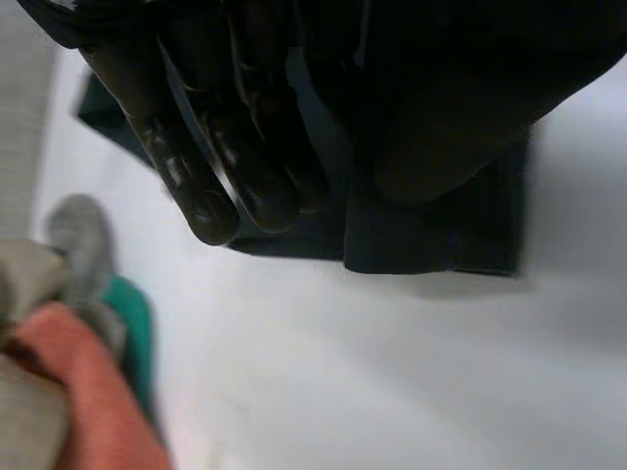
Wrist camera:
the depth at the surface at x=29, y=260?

15.5 inches.

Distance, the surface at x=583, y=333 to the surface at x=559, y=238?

1.6 inches.

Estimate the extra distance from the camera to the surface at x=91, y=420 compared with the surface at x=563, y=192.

5.2 inches.

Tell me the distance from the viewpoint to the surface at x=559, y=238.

6.5 inches.

